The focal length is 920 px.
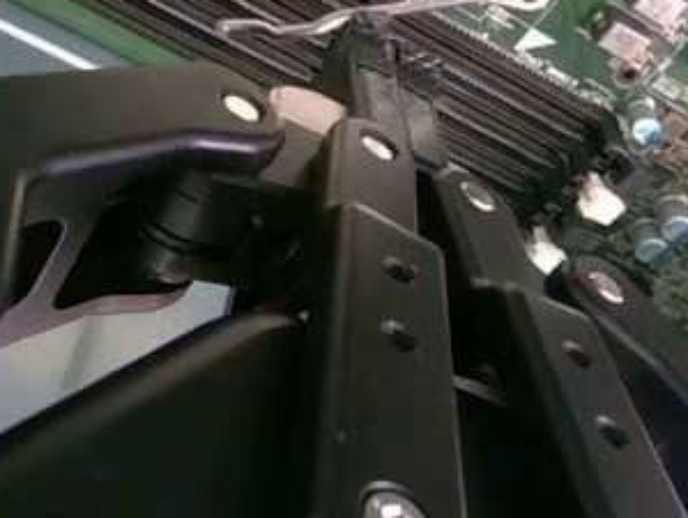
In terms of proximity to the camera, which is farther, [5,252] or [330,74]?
[330,74]

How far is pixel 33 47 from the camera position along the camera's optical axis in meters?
0.19

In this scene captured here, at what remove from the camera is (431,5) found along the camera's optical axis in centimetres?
19.3

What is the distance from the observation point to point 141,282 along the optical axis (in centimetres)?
10.8

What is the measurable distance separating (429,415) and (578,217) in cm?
14.8

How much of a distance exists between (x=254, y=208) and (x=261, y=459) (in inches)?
1.69

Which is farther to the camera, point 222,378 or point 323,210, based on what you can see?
point 323,210

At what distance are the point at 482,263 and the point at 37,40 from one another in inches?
5.11

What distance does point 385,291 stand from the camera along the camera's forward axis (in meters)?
0.09

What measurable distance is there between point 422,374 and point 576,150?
0.14 m

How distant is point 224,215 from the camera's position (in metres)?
0.11

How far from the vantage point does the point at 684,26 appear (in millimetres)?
196

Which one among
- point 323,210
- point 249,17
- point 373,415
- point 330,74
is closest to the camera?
point 373,415

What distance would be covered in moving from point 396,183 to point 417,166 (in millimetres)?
14

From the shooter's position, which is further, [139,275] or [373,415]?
[139,275]

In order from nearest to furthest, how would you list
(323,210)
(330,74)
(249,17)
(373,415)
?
(373,415)
(323,210)
(330,74)
(249,17)

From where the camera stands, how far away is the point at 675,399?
106mm

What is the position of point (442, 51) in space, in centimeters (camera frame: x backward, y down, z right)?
(-19.8, -4.6, 2.2)

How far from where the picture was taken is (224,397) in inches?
3.07

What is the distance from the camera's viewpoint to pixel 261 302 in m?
0.11

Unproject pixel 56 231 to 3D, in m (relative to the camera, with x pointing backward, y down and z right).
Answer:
(-0.096, -0.003, -0.031)

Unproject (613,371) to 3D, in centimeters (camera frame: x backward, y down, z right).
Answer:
(-9.5, 1.1, 2.7)

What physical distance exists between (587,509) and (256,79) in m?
0.15
